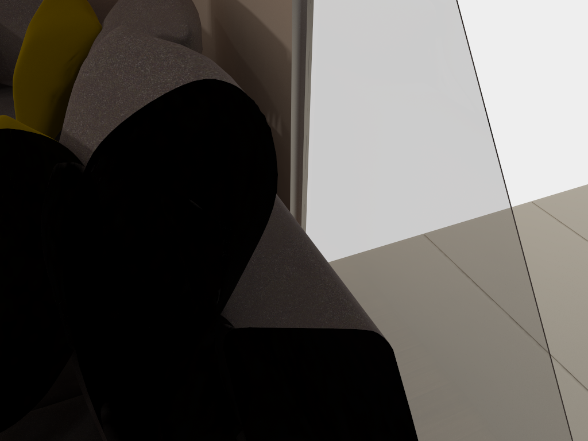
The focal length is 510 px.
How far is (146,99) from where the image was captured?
2.87 ft

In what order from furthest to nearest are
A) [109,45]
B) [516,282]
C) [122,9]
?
[122,9]
[109,45]
[516,282]

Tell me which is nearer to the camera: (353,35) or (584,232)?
(353,35)

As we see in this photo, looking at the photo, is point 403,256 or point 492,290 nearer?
point 492,290

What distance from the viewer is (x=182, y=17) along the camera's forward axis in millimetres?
1261

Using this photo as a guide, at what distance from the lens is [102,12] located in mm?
2395

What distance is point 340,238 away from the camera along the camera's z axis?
153 centimetres

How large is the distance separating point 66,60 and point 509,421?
1525 millimetres

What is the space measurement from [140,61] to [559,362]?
5.35ft

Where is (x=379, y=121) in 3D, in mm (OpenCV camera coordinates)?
(198, -230, 1182)

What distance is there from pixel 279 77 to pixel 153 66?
2.28 feet

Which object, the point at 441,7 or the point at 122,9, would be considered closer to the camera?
the point at 441,7

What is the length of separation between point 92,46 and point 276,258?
0.93 meters

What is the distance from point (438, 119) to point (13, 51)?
172 centimetres

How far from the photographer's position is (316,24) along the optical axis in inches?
53.2

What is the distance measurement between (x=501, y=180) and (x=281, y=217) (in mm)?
460

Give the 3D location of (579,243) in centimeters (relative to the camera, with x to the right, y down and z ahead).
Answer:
(127, 10, 226)

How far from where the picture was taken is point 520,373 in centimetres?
94

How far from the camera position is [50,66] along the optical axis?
157 cm

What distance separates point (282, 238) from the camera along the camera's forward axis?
1060mm

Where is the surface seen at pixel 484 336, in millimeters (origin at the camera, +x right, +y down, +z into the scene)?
(380, 230, 1014)

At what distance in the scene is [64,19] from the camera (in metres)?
1.59

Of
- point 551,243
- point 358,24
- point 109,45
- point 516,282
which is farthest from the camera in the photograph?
point 551,243
